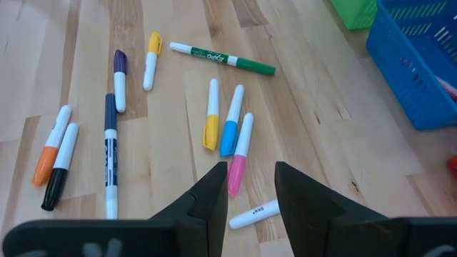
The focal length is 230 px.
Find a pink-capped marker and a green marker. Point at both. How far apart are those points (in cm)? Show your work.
Pink-capped marker: at (240, 158), depth ≈ 22.0 cm
Green marker: at (246, 64), depth ≈ 27.5 cm
Gap across the image ≈ 10.5 cm
Depth gap = 27.5 − 22.0 = 5.5 cm
Distance = √(gap across the image² + depth gap²) = √(10.5² + 5.5²) = 11.9 cm
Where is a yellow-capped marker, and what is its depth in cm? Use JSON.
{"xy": [211, 127], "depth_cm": 23.5}
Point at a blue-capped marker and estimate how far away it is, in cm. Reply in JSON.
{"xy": [230, 128], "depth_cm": 23.4}
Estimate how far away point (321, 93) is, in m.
0.267
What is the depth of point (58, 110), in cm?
25.8
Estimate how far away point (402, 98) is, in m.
0.252
